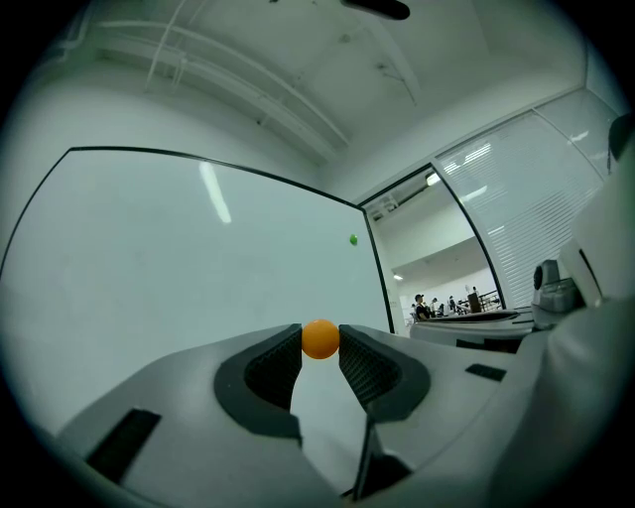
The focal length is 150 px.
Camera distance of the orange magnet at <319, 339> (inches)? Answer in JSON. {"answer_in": 4.2}
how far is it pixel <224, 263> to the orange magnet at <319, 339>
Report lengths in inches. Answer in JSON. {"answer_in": 9.2}
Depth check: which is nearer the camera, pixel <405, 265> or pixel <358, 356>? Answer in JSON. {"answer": "pixel <358, 356>"}
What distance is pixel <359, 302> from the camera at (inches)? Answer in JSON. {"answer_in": 14.6}
